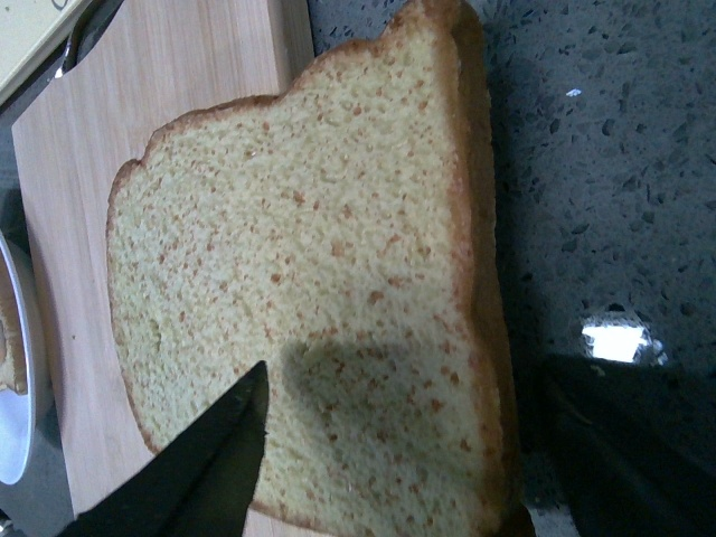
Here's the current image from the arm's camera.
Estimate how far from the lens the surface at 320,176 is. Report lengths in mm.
97 mm
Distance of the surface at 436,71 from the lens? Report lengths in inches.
3.1 in
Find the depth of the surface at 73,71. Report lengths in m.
0.204 m
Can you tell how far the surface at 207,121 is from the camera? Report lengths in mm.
117 mm
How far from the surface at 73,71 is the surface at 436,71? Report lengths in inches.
7.9 in
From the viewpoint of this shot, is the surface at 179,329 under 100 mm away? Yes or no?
No
